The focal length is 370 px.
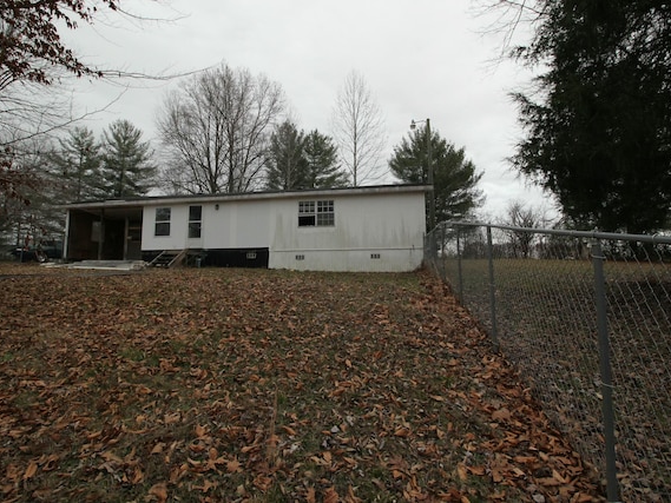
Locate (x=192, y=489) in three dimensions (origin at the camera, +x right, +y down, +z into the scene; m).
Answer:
(-0.93, 1.55, 2.37)

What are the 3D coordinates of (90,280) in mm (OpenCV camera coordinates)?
(-6091, 732, 9021)

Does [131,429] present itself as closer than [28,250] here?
Yes

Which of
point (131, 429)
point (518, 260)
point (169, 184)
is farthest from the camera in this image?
point (169, 184)

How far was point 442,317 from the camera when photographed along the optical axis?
551cm

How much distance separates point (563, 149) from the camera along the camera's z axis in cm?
684

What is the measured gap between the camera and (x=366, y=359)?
13.7 ft

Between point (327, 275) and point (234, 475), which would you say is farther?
point (327, 275)

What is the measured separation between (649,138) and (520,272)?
12.9 ft

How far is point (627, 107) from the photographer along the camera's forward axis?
5.67 m

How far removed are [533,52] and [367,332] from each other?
20.4ft

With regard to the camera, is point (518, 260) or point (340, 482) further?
point (518, 260)

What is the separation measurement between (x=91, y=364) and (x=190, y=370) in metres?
1.22

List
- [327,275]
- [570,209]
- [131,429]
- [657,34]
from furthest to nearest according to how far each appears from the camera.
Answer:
[327,275], [570,209], [657,34], [131,429]

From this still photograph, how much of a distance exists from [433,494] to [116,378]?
10.9 feet

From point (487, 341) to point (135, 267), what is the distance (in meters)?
13.0

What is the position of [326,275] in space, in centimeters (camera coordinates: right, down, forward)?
(-29, 72, 1122)

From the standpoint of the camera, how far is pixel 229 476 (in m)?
2.47

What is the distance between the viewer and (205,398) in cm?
344

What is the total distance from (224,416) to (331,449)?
3.37 feet

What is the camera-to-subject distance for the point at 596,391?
3.19 meters

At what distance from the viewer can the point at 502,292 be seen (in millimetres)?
4513

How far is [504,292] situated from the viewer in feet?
14.6
